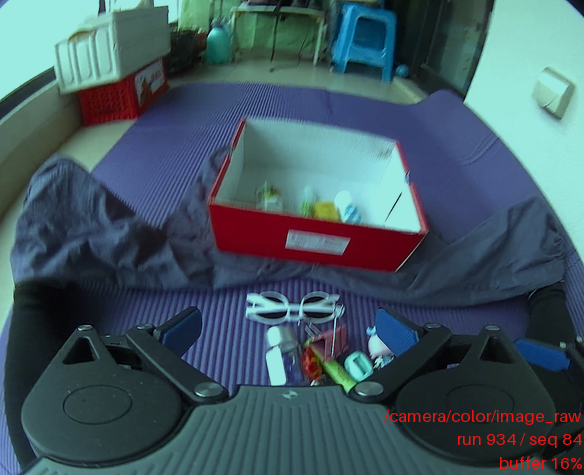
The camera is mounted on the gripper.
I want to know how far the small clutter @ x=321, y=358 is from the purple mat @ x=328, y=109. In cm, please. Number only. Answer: 77.0
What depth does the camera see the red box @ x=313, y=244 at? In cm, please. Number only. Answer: 35.3
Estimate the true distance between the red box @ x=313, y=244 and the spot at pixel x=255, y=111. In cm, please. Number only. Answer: 57.0
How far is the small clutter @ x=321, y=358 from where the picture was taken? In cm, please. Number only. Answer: 28.7
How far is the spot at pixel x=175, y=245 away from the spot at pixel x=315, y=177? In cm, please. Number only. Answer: 28.4
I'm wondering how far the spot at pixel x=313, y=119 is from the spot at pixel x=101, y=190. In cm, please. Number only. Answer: 61.6
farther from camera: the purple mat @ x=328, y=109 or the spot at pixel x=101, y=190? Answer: purple mat @ x=328, y=109
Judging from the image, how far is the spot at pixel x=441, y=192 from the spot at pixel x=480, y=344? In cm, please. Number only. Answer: 60.4
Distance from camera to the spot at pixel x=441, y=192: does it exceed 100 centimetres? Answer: no
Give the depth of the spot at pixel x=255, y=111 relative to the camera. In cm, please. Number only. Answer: 74.6
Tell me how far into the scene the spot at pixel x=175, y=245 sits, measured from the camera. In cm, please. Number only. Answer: 36.6
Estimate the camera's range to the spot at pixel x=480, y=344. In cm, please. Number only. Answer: 6.6
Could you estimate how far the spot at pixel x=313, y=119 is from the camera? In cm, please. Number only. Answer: 74.2
